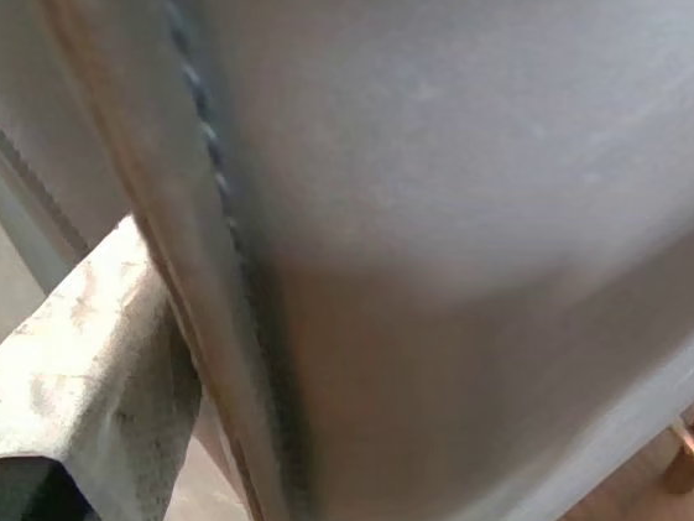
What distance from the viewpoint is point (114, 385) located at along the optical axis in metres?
0.092

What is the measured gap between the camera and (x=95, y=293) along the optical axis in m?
0.102

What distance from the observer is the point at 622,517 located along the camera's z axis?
0.734 meters

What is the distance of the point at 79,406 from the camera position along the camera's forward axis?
0.088m

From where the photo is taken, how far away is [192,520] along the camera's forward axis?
737 mm

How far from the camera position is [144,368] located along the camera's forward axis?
0.097 metres

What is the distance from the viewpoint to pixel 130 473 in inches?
3.73

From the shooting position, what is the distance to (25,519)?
0.257 feet

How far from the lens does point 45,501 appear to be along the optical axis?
8.1cm
